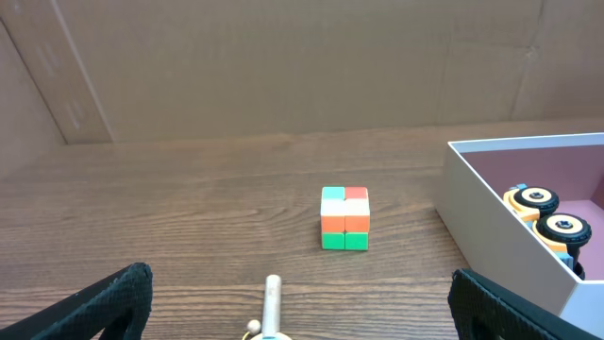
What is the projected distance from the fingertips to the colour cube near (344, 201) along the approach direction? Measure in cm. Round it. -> Roughly 20 centimeters
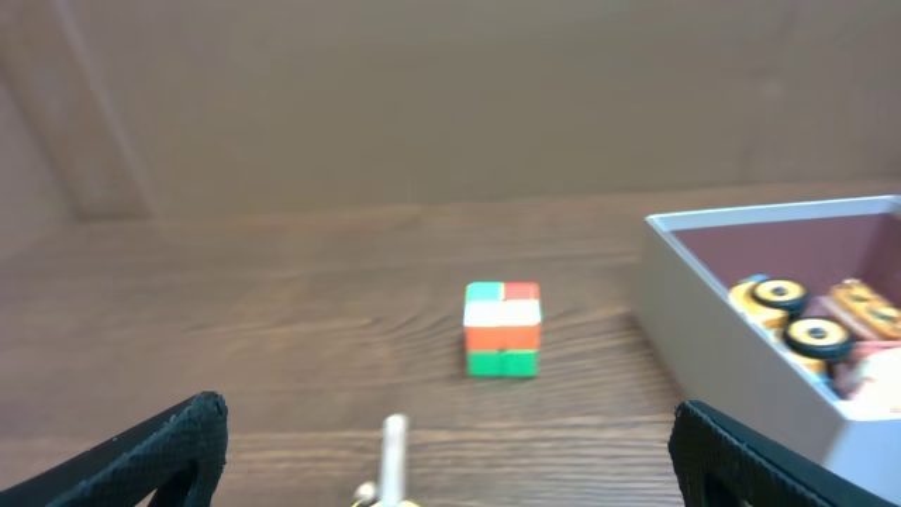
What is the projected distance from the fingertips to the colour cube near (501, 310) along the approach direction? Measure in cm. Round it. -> Roughly 20 centimeters
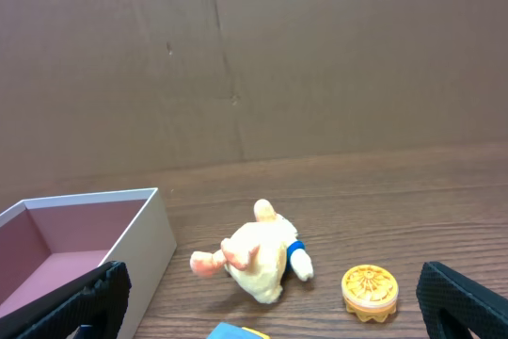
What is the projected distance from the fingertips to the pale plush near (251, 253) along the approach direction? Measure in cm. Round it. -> Roughly 15 centimeters
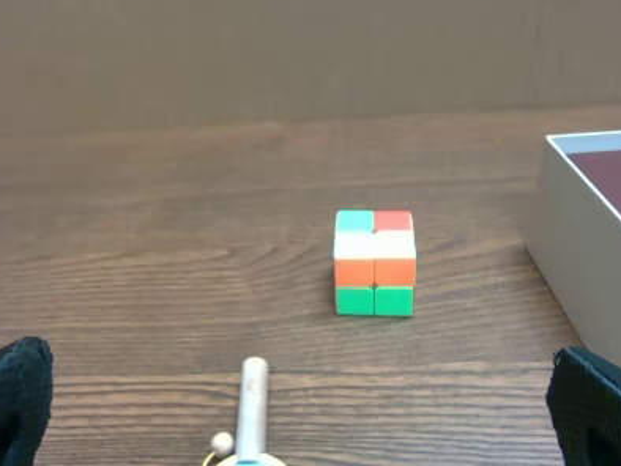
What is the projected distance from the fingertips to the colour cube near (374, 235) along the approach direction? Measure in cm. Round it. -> Roughly 20 centimeters
